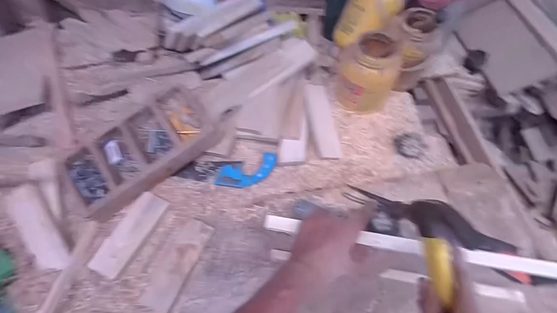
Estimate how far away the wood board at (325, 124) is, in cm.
80.0
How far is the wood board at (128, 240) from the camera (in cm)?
67.1
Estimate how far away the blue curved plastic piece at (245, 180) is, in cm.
76.9
